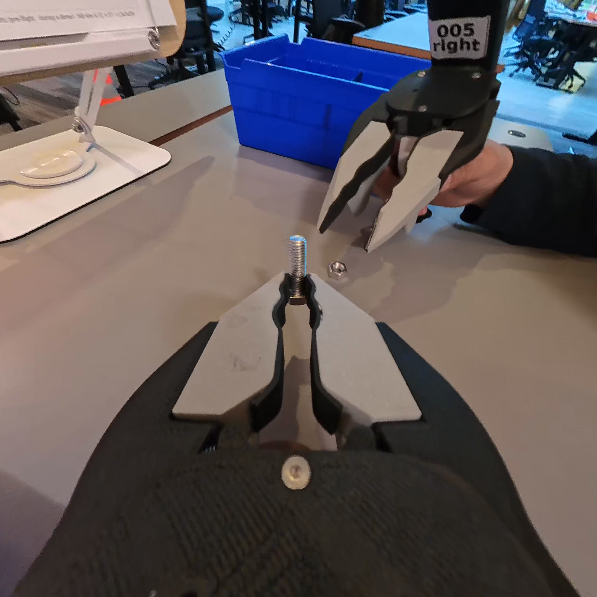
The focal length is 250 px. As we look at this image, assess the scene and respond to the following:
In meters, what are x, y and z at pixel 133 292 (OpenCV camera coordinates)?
(-0.138, -0.005, 0.210)

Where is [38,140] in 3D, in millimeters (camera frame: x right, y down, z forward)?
(-347, -211, 334)

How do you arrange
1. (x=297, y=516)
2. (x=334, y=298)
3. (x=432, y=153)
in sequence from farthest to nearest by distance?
(x=432, y=153) > (x=334, y=298) > (x=297, y=516)

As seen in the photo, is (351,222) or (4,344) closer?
(4,344)

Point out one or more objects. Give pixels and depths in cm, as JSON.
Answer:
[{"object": "blue plastic bin", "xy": [307, 106], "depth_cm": 31.1}, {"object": "small steel hex nut", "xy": [337, 268], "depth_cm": 24.5}, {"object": "steel bolt", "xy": [297, 256], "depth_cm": 13.2}, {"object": "grey table", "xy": [161, 290], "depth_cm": 21.4}]

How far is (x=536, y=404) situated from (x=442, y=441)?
192 mm

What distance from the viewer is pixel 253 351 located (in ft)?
0.272

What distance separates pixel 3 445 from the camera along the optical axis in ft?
0.464

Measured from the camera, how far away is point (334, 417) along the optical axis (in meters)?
0.071

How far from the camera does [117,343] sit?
0.182 meters

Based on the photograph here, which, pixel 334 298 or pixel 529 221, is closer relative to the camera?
pixel 334 298

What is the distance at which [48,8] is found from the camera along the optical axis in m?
0.182

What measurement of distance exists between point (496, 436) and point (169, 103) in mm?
652

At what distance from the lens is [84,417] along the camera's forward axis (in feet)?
0.502

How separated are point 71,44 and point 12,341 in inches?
8.84

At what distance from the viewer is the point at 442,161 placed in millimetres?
169

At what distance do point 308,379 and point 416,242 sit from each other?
0.203 m

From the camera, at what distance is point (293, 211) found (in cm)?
29.7
